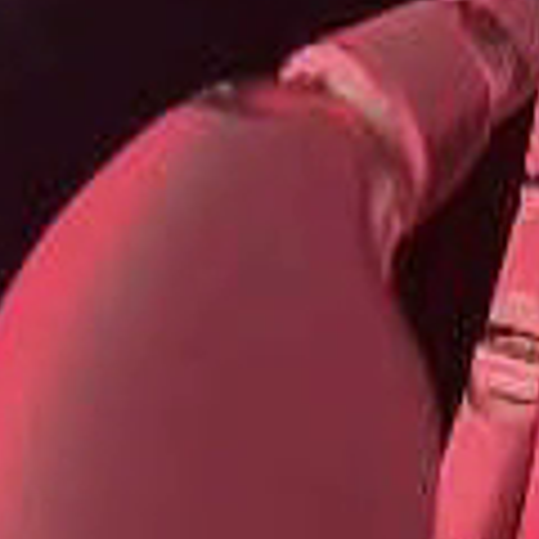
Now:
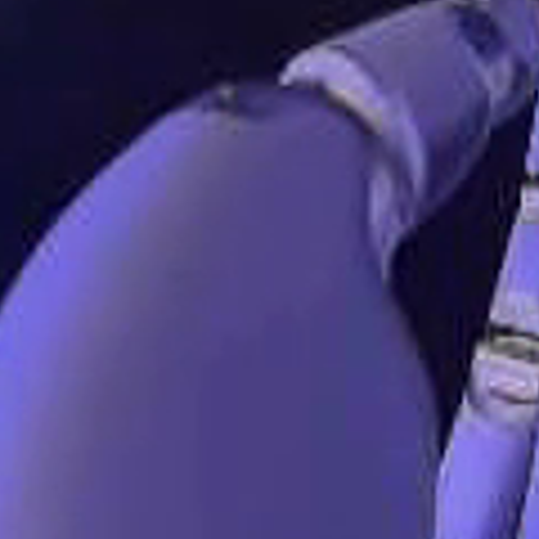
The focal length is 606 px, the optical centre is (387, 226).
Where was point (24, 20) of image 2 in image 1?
[41, 17]
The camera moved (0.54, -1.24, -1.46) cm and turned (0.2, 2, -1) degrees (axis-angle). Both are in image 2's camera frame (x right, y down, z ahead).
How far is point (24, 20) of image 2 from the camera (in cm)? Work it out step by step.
Same point in image 1: (41, 17)
Lens distortion: too large to triangulate
Depth ≈ 114.8 cm
